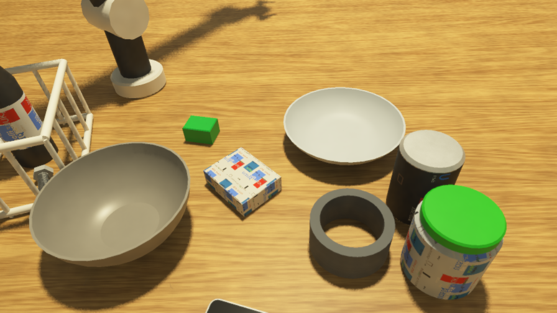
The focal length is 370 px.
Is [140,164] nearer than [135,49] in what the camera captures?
Yes

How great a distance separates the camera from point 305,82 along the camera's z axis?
2.448 ft

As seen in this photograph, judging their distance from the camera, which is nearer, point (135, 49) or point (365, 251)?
point (365, 251)

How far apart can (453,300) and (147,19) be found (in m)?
0.65

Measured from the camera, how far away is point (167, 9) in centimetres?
106.0

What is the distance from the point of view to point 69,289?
44.0 centimetres

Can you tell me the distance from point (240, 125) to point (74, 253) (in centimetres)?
32.5

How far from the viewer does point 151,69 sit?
74.3 cm

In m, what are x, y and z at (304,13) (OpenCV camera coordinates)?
(0.070, -0.386, 0.994)

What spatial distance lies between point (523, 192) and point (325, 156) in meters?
0.28

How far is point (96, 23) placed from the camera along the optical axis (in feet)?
2.13

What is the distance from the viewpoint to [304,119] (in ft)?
2.08

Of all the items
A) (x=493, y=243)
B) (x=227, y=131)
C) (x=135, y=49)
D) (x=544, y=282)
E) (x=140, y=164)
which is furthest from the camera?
(x=135, y=49)

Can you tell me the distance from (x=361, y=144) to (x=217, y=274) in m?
0.31

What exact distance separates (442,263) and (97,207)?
17.48 inches

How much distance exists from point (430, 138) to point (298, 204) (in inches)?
7.65

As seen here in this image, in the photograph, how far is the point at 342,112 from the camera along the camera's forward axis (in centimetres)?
65.4

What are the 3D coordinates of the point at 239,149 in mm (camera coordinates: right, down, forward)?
(-61, -10, 566)

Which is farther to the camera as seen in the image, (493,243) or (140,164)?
(140,164)

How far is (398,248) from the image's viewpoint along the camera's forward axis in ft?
1.51

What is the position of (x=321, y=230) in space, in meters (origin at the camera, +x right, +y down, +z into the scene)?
(0.050, 0.086, 0.429)

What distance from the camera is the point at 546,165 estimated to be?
553mm

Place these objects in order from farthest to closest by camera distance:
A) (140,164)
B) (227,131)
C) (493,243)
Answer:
(227,131), (140,164), (493,243)
